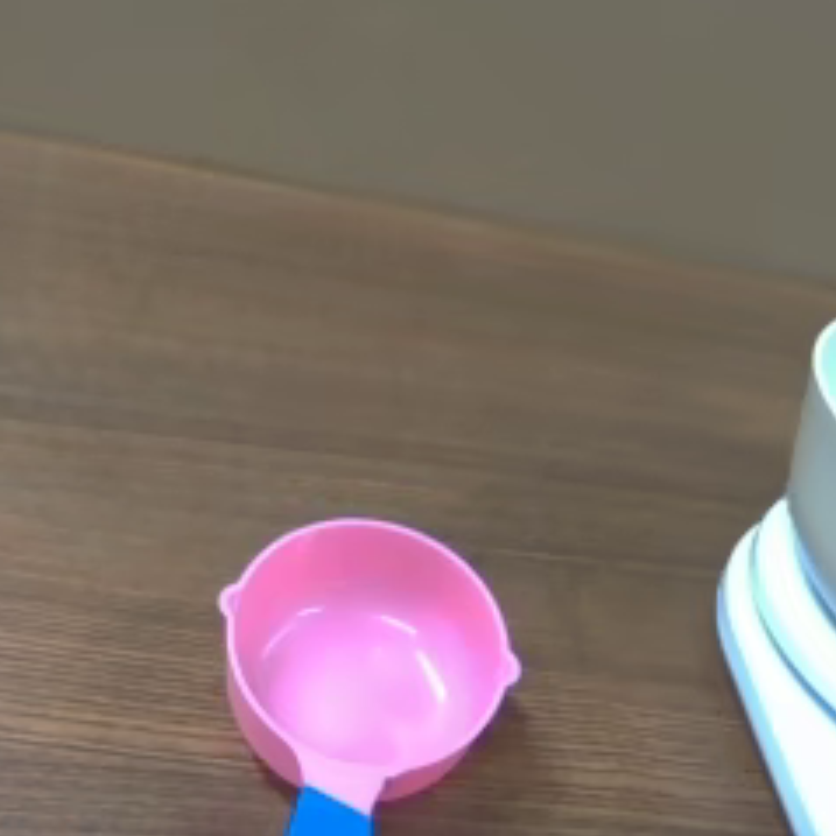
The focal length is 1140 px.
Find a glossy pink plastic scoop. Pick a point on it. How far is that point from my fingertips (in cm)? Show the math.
Where the fingertips would meet: pixel (427, 730), depth ≈ 9.5 cm
Glossy pink plastic scoop: pixel (372, 659), depth ≈ 32.0 cm
Forward = object depth - fingertip depth = 32.0 - 9.5 = 22.5 cm
Right of the fingertips ≈ -1.8 cm
Down from the fingertips ≈ 6.0 cm
Straight-line distance = √(forward² + right² + down²) = √(22.5² + (-1.8)² + 6.0²) = 23.4 cm
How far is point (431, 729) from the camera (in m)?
0.304
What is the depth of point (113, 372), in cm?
42.9
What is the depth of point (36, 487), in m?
0.364
